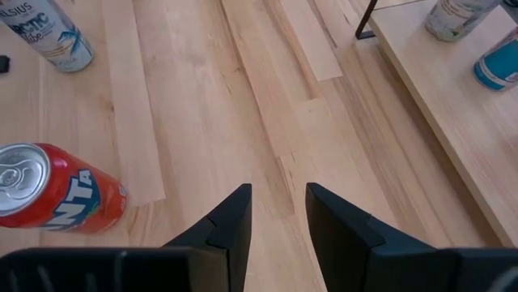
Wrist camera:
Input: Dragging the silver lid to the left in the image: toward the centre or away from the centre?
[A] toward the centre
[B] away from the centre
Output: B
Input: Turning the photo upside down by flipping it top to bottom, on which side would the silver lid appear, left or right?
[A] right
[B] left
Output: B
